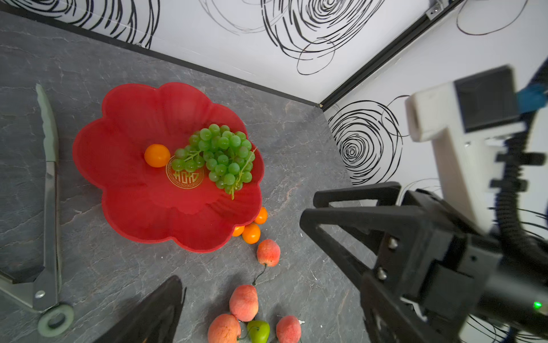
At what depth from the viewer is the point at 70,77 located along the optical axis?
0.887ft

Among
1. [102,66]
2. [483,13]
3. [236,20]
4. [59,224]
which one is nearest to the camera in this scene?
[59,224]

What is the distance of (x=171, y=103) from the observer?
320mm

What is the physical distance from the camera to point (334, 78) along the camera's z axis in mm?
686

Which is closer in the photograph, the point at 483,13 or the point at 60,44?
the point at 60,44

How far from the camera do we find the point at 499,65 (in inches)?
18.44

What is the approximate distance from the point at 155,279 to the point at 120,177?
0.427ft

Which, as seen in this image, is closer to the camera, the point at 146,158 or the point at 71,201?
the point at 71,201

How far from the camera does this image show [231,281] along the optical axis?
0.304 m

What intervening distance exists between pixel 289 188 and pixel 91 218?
0.351 meters

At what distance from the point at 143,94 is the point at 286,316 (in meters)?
0.397

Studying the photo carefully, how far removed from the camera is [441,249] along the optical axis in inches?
4.17

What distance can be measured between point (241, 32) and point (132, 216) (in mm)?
413

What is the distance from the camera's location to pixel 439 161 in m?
0.136

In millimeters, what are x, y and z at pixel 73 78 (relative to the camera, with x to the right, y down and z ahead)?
(-282, -127, 272)

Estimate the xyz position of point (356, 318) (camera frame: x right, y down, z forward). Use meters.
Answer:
(0.195, 0.314, 0.446)

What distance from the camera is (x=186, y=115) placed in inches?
13.39

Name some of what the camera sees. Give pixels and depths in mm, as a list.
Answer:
- red fruit bowl (130,119): 275 mm
